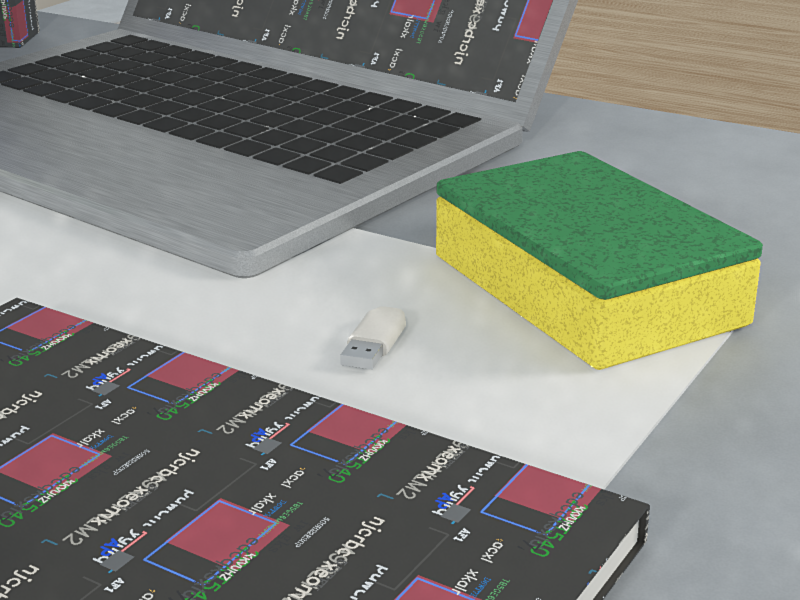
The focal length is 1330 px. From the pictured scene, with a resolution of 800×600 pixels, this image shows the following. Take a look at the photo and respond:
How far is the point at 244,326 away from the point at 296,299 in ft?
0.095

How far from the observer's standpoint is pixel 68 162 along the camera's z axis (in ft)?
2.042

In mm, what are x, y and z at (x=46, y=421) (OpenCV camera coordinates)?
(-110, 38, 413)

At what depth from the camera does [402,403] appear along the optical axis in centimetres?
44.9

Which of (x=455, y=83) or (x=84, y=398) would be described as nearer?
(x=84, y=398)

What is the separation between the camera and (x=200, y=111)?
686mm

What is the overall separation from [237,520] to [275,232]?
202 mm

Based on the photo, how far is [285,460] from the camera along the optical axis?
39.3 cm

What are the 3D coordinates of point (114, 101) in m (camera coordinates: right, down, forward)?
(-0.151, -0.105, 0.704)

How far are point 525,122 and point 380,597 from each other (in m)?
0.378

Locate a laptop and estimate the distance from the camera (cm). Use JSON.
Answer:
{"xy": [270, 116], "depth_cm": 67.8}

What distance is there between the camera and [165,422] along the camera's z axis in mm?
413

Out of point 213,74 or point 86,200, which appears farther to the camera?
point 213,74

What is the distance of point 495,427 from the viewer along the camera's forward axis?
1.427 ft

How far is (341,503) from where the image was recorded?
0.374 metres

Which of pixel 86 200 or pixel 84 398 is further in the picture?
pixel 86 200

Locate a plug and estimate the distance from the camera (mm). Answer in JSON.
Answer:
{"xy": [373, 337], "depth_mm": 476}

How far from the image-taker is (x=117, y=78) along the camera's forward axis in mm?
738

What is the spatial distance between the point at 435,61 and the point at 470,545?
398mm
